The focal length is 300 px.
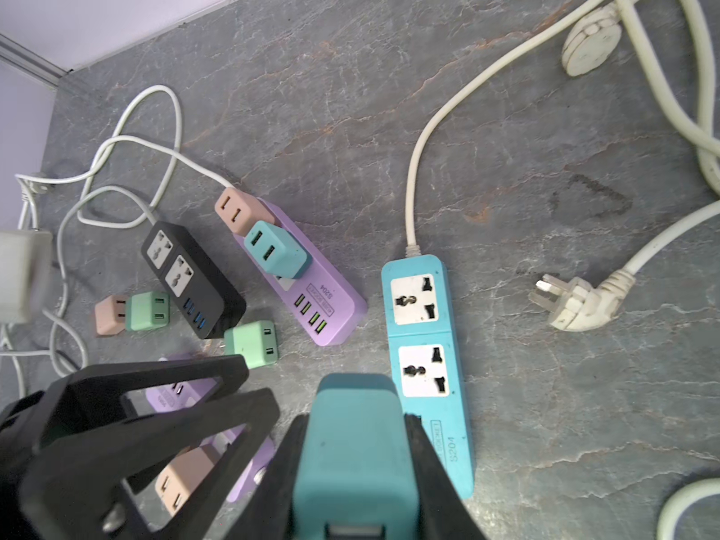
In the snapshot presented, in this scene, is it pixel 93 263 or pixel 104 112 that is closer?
pixel 93 263

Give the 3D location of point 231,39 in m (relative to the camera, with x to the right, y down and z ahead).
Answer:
(-0.177, -0.296, 0.403)

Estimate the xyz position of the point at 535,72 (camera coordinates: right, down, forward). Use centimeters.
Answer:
(14.6, -15.5, 25.3)

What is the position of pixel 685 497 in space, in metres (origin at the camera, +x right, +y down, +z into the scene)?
(0.192, 0.126, 0.188)

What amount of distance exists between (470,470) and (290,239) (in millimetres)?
209

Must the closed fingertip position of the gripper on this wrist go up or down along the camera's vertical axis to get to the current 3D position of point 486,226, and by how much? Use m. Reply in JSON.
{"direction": "up", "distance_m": 0.081}

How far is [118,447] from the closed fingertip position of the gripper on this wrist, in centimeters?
7.7

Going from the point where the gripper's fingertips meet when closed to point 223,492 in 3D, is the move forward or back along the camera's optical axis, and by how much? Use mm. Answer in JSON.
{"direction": "forward", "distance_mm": 31}

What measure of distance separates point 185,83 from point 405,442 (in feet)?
1.75

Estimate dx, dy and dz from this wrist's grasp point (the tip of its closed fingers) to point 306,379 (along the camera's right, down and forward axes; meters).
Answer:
(-0.049, 0.052, 0.201)

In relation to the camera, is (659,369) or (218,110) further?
(218,110)

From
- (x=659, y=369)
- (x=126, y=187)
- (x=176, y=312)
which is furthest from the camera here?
(x=126, y=187)

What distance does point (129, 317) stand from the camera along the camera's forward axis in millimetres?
369

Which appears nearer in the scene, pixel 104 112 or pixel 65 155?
pixel 104 112

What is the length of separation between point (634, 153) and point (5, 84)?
978 millimetres

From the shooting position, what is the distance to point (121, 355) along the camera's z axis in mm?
408

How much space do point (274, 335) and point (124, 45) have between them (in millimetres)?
592

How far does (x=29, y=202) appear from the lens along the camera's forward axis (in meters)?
0.54

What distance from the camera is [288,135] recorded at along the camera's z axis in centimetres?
34.4

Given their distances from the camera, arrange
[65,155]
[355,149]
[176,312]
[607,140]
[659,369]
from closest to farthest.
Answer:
[659,369] → [607,140] → [355,149] → [176,312] → [65,155]

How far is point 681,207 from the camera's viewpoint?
0.683 ft

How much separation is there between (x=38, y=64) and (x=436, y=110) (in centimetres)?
81.5

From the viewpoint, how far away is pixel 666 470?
197 millimetres

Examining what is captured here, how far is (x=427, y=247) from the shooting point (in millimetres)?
268

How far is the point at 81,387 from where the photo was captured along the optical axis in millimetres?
145

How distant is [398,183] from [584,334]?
0.600 ft

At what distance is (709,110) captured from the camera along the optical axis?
7.80 inches
